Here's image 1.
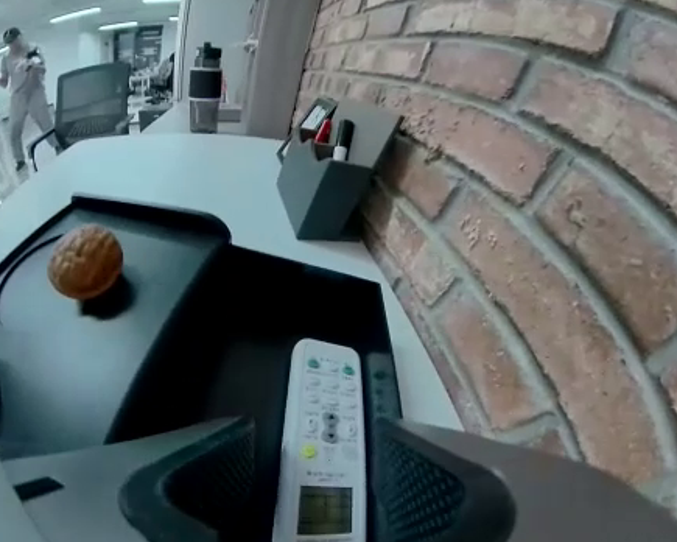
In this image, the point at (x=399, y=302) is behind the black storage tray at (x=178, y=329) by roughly 16.4 cm.
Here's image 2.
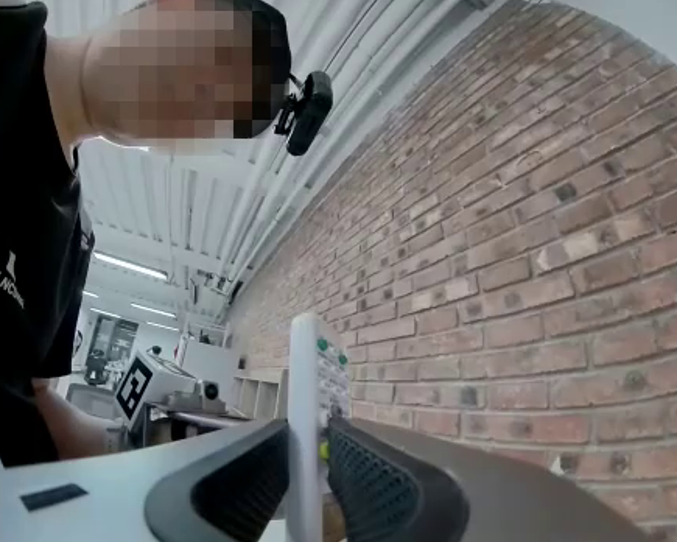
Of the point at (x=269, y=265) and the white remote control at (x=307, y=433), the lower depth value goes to the white remote control at (x=307, y=433).
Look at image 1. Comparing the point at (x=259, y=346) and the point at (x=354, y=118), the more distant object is the point at (x=354, y=118).
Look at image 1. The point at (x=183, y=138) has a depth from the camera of 49.5 cm.
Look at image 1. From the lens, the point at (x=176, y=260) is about 11.8 cm away.
